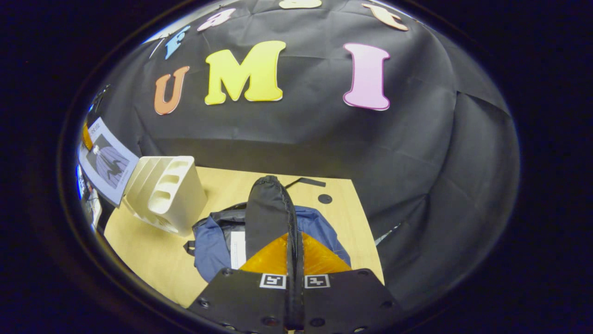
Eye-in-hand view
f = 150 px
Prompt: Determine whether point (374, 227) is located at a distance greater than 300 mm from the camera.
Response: yes

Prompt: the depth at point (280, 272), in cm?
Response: 7.8 cm.

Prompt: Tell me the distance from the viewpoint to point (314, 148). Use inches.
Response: I'd estimate 23.1 in.

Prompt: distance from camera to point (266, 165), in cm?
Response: Estimated at 67.5 cm.

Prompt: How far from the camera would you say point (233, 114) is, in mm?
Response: Close to 536 mm.

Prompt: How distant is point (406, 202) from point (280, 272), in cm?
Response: Looks like 83.9 cm.

